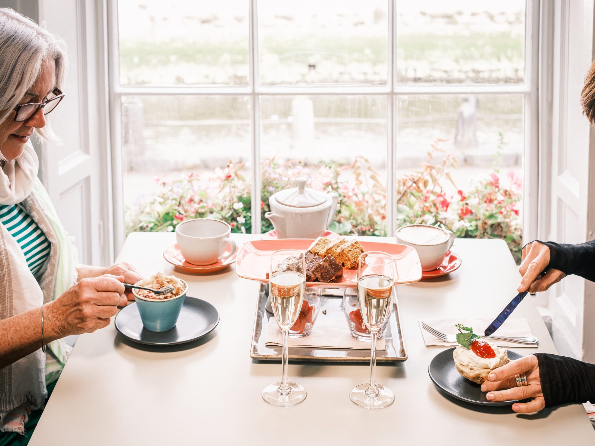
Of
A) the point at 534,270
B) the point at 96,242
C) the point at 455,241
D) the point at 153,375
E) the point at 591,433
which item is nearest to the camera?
the point at 591,433

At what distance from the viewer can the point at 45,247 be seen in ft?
5.65

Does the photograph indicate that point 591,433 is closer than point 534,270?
Yes

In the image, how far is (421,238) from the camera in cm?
178

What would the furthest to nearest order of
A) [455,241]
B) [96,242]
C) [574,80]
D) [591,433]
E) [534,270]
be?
1. [96,242]
2. [574,80]
3. [455,241]
4. [534,270]
5. [591,433]

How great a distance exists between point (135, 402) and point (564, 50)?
2371 millimetres

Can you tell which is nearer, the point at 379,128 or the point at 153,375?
the point at 153,375

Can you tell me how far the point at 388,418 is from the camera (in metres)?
1.12

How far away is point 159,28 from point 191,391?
7.47 feet

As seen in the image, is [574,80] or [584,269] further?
[574,80]

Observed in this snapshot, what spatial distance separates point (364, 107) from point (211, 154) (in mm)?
795

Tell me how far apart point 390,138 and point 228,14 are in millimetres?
982

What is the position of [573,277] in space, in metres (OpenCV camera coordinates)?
(1.18, 0.24, 2.64)

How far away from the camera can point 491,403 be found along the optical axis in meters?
1.13

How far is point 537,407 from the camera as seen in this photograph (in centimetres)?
112

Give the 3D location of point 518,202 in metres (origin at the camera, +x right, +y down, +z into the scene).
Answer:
(1.09, -0.10, 3.04)

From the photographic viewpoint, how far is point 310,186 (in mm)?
3089

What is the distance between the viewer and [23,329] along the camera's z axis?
1.34 m

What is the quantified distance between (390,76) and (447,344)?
1.85 m

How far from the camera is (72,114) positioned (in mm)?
2757

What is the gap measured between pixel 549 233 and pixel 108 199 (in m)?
2.15

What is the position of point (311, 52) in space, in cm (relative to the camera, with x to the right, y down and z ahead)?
(7, -83, 301)

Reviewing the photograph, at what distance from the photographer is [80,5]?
110 inches
